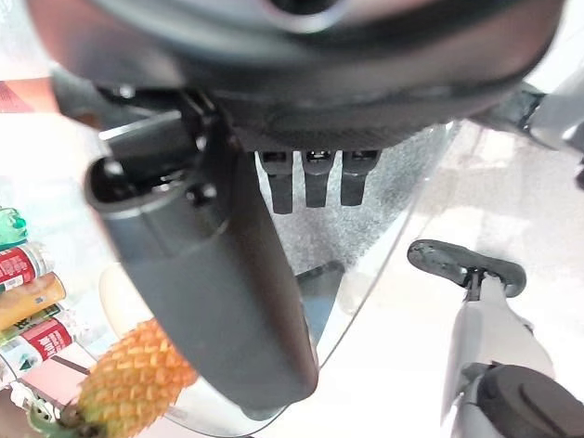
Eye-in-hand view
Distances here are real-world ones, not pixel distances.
est. distance the point at [55, 116] to the point at [87, 329]: 35 cm
the point at [87, 329]/the point at [55, 116] closer to camera: the point at [55, 116]
camera depth of the point at [23, 284]: 42 cm
Euclidean the point at [181, 350]–the point at [252, 277]: 3 cm
